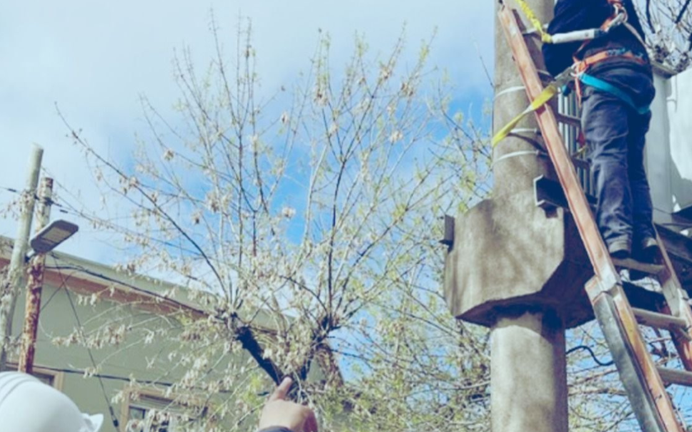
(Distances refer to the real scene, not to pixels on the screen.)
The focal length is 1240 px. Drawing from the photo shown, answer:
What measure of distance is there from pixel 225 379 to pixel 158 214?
1.93m

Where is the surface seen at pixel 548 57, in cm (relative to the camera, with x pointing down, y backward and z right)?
(-74, -578, 95)

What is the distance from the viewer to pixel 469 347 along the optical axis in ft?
41.9

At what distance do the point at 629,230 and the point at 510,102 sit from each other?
2.65 feet

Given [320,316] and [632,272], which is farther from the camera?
[320,316]

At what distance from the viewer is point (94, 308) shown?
1969 centimetres

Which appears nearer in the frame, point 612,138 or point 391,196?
point 612,138

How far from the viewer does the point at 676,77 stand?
21.1 ft

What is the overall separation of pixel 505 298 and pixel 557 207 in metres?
0.46

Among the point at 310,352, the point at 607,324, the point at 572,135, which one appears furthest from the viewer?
the point at 310,352

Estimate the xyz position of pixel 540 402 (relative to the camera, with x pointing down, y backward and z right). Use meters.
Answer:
(0.76, -5.04, 0.79)

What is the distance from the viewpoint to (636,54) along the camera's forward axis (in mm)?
5863

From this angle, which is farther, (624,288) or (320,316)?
(320,316)

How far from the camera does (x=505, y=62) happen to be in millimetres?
5758

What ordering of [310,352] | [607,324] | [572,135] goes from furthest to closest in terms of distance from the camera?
[310,352]
[572,135]
[607,324]

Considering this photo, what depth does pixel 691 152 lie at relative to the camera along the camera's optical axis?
621 cm

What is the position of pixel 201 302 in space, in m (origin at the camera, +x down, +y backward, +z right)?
(0.90, -12.99, -1.51)

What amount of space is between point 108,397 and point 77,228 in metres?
7.31

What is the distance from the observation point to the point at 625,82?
5.72 m

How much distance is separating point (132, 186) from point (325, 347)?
2833 millimetres

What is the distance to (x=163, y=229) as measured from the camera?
13476 millimetres

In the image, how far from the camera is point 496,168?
5.65 m

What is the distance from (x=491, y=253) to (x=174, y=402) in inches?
349
